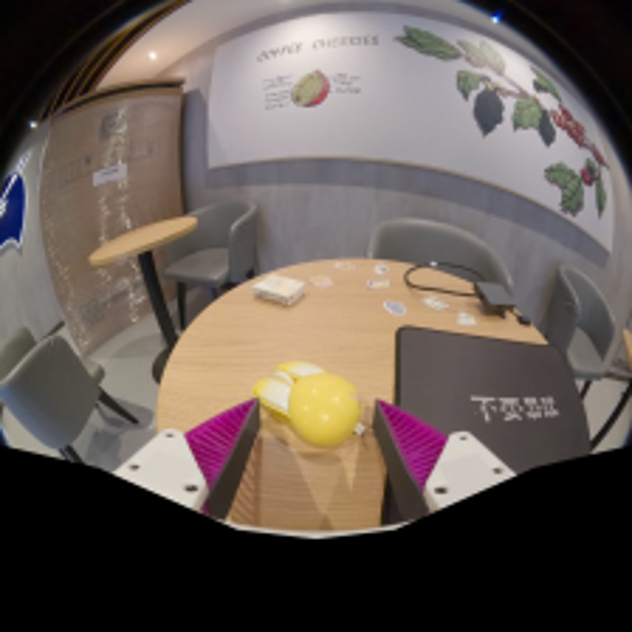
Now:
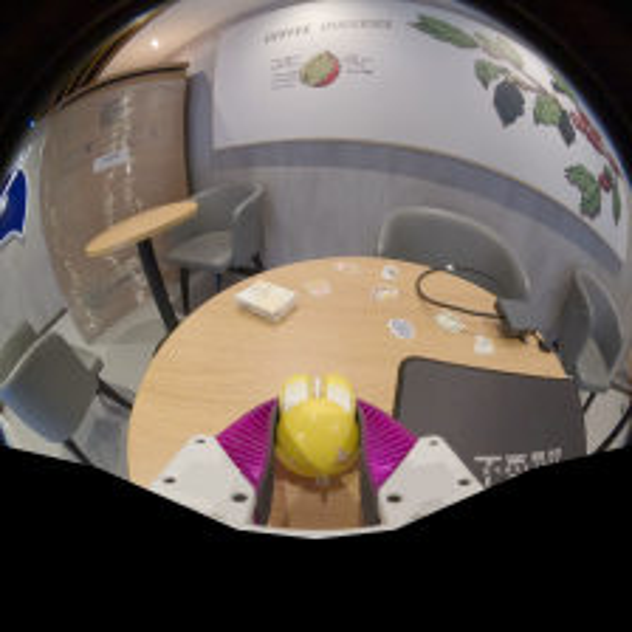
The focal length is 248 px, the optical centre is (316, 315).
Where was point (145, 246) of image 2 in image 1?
[146, 258]
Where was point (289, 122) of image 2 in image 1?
[281, 142]
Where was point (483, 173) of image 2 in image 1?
[465, 182]
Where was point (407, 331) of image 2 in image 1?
[400, 309]
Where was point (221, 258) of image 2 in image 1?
[218, 272]
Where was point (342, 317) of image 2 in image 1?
[345, 301]
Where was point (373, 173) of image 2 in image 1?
[361, 189]
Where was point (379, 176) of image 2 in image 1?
[366, 191]
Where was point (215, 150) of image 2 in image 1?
[210, 169]
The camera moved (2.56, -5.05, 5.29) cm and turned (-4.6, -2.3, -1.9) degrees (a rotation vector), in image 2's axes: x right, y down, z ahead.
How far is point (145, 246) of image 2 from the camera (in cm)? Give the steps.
Match in image 1: (146, 258)
Lens distortion: too large to triangulate
Depth by eye: about 85.5 cm
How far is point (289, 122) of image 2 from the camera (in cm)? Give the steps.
Match in image 1: (281, 142)
Lens distortion: too large to triangulate
Depth by eye: about 105.0 cm
